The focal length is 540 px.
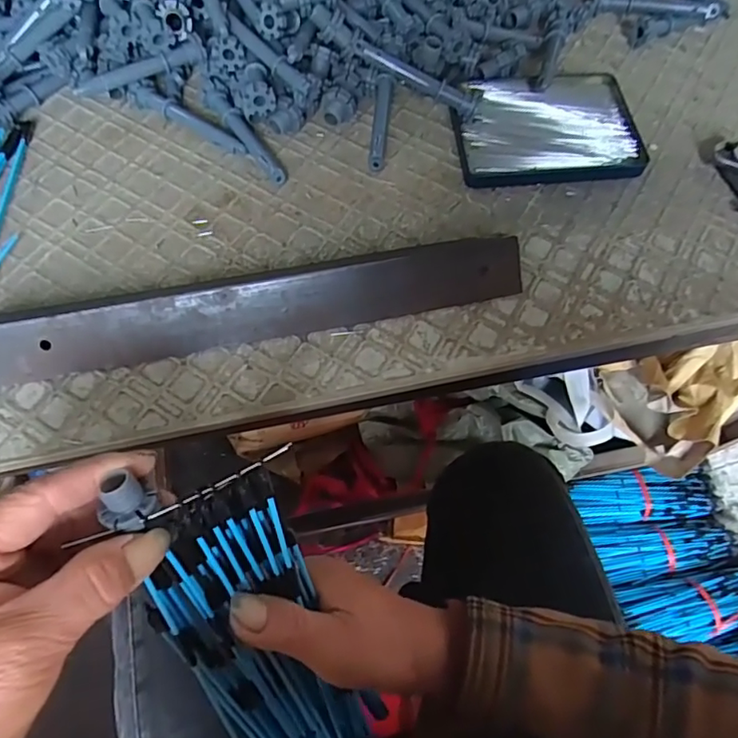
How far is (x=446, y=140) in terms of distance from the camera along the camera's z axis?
1.287 ft

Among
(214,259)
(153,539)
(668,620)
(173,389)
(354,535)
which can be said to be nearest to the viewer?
(153,539)

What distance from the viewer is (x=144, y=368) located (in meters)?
0.313

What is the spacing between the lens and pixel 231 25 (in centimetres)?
36.8

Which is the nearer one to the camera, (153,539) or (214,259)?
(153,539)

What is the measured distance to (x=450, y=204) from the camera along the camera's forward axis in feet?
1.208

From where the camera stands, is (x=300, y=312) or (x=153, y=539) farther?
(x=300, y=312)

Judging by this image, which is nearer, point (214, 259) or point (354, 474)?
point (214, 259)

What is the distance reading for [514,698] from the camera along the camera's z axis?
25.9 centimetres

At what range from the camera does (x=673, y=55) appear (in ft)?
1.426

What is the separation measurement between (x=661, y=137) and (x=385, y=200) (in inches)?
8.41

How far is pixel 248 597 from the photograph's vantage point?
23.7 cm

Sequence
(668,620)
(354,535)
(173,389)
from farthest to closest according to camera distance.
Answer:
(354,535) > (668,620) > (173,389)

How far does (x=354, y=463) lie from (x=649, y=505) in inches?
21.03

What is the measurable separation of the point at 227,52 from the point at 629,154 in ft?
0.952

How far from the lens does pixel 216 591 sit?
243 millimetres

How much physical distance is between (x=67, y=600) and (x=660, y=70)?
0.520 m

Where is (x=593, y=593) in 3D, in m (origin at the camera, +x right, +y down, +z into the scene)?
(0.191, 0.191, 0.457)

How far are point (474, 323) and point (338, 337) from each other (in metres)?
0.085

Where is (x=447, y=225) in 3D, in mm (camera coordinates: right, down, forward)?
(53, -97, 362)

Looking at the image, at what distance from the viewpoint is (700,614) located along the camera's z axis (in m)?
0.868

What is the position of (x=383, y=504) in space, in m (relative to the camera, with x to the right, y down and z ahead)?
(0.027, 0.250, 0.993)

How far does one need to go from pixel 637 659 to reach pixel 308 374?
0.739ft
